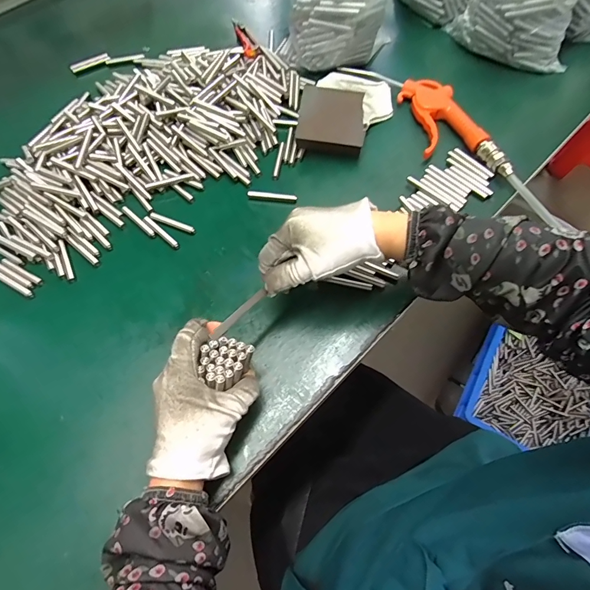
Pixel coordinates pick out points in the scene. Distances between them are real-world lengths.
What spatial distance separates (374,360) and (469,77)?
718 mm

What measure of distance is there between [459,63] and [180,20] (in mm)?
482

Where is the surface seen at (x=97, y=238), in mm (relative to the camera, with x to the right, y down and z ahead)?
(-227, -65, 426)

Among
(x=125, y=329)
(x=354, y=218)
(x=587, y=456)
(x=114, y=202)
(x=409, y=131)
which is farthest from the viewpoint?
(x=409, y=131)

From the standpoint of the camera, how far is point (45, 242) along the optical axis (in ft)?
1.37

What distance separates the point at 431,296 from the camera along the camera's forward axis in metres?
0.31

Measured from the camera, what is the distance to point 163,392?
285 mm

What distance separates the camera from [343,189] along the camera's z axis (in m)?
0.46

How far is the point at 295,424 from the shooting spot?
32.9 cm

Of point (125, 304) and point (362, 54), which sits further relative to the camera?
point (362, 54)

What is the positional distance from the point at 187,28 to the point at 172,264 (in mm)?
492

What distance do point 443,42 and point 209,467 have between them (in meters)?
0.69

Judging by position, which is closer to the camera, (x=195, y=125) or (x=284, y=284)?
(x=284, y=284)

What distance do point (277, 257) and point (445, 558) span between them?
0.783 ft

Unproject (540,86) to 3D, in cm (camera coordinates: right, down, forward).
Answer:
(36.9, -31.4, 55.8)

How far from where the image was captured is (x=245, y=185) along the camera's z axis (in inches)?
17.94

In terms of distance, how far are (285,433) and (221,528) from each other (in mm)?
85

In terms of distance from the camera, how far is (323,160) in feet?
1.54

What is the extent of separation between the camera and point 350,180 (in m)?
0.47

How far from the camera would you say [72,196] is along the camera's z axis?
43.9cm

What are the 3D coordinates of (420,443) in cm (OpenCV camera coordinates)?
(17.0, 20.1, 50.2)

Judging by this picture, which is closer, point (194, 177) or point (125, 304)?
point (125, 304)

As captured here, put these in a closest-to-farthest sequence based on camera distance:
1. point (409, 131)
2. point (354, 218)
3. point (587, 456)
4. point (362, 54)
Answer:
point (587, 456) < point (354, 218) < point (409, 131) < point (362, 54)
